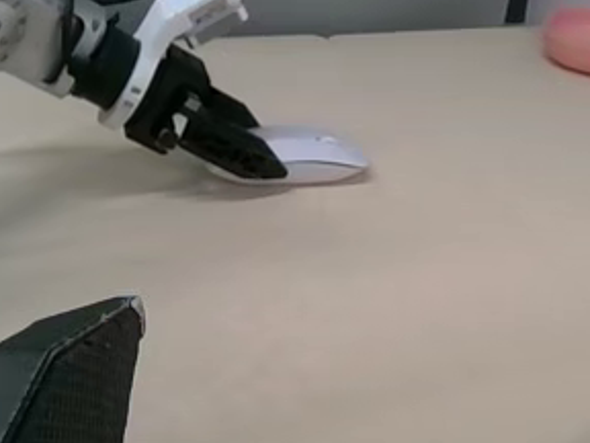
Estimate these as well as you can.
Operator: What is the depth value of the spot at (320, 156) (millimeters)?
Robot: Somewhere near 547 millimeters.
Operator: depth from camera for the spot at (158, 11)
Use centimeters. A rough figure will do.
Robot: Roughly 49 centimeters.
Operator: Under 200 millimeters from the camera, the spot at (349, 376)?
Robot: No.
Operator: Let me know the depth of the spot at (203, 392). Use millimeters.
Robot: 368 millimeters.
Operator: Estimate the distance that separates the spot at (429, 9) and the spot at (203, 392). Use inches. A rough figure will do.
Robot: They're about 25 inches apart.
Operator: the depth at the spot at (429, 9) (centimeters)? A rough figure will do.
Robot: The depth is 89 centimeters.
